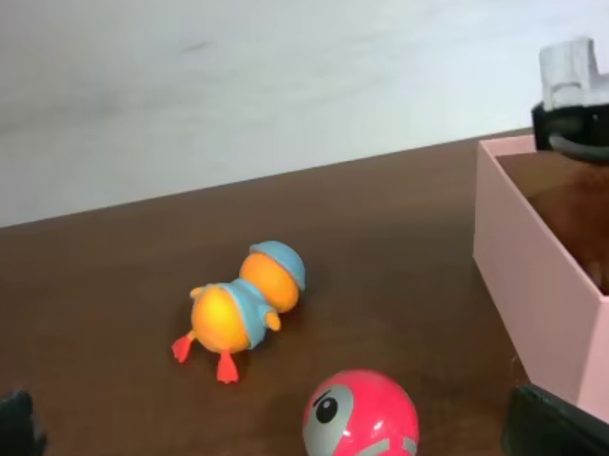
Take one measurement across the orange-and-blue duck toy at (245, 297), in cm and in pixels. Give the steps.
Physical size ≈ 10.2 cm
Endpoints: (204, 347), (287, 247)
Size in pixels = √((287 - 204)² + (347 - 247)²) = 130 px
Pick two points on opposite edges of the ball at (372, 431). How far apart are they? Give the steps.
Physical size ≈ 5.4 cm
Endpoints: (304, 431), (417, 431)
Size in pixels = 417 - 304 = 113 px
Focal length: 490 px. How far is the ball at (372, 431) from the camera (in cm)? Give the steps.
Distance = focal length · physical size / size in pixels = 490 · 5.4 / 113 = 23.4 cm
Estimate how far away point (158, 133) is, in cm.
59.4
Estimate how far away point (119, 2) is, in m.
0.522
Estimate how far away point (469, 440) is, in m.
0.265
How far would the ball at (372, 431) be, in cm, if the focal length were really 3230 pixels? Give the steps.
Distance = focal length · physical size / size in pixels = 3230 · 5.4 / 113 = 154.4 cm
